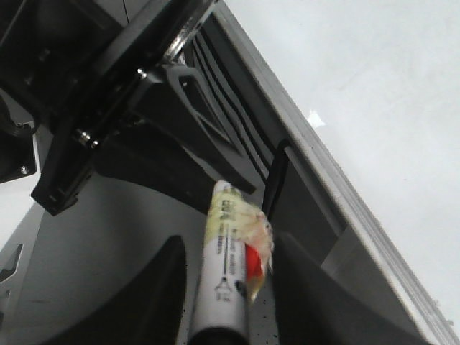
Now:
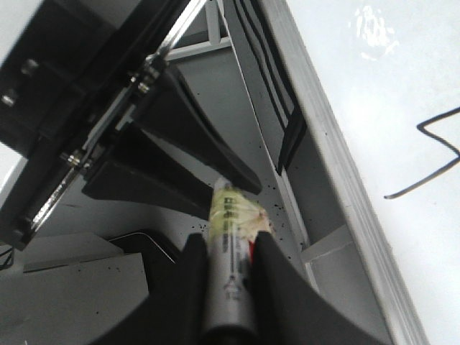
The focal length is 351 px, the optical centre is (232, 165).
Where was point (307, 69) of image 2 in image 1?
[289, 105]
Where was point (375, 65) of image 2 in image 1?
[341, 93]
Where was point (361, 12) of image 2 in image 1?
[324, 61]
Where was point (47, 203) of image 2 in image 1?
moved
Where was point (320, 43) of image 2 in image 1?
[297, 86]
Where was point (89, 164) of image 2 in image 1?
moved
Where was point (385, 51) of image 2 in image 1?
[347, 83]
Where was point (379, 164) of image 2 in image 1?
[357, 161]
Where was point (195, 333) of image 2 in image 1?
on the gripper
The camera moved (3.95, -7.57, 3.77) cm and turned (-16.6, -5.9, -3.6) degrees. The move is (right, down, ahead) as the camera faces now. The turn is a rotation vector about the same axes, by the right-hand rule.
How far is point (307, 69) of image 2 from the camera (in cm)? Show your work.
Match in image 1: (289, 105)
Lens distortion: small
Without the rotation = (289, 105) rotated by (16.6, 5.9, 3.6) degrees = (342, -6)
Shift in y = -6 − 69 = -75 px
Pixels from centre = -6 − 165 = -171 px
Depth = (focal length × move down − pixels from centre × move ahead) / shift = (351 × (-7.57) − (-171) × 3.77) / (-75) = (-2657.07 − (-644.67)) / (-75) = -2012.4 / (-75) = 26.8 cm
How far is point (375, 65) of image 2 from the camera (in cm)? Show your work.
Match in image 1: (341, 93)
Lens distortion: small
Without the rotation = (341, 93) rotated by (16.6, 5.9, 3.6) degrees = (406, -19)
Shift in y = -19 − 65 = -84 px
Pixels from centre = -19 − 165 = -184 px
Depth = (focal length × move down − pixels from centre × move ahead) / shift = (351 × (-7.57) − (-184) × 3.77) / (-84) = (-2657.07 − (-693.68)) / (-84) = -1963.39 / (-84) = 23.4 cm
